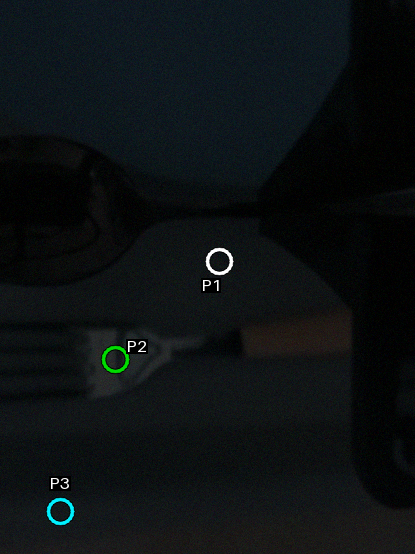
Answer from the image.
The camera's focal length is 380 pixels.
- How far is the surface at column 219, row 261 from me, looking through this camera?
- Approx. 125 millimeters
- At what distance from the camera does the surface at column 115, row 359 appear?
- Approx. 114 millimeters
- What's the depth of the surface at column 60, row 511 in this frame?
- Approx. 105 millimeters
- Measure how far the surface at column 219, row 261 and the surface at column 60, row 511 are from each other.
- Approx. 84 millimeters
